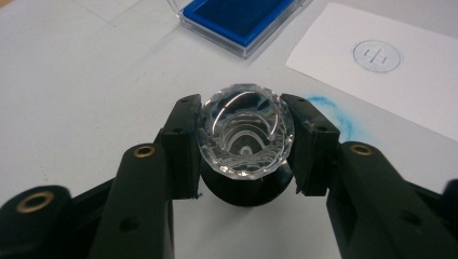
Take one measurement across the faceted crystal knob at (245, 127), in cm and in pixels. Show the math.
Actual size: about 4.0 cm
Opposite edges: (245, 84), (245, 178)
Size in the image = 178 - 84 = 94 px
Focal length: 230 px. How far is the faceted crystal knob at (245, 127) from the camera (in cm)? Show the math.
Depth = focal length * actual size / size in the image = 230 * 4.0 / 94 = 9.8 cm
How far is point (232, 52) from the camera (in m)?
0.23
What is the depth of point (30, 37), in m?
0.26
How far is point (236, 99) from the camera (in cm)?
10.2
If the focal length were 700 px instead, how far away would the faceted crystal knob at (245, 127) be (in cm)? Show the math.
Depth = focal length * actual size / size in the image = 700 * 4.0 / 94 = 29.8 cm
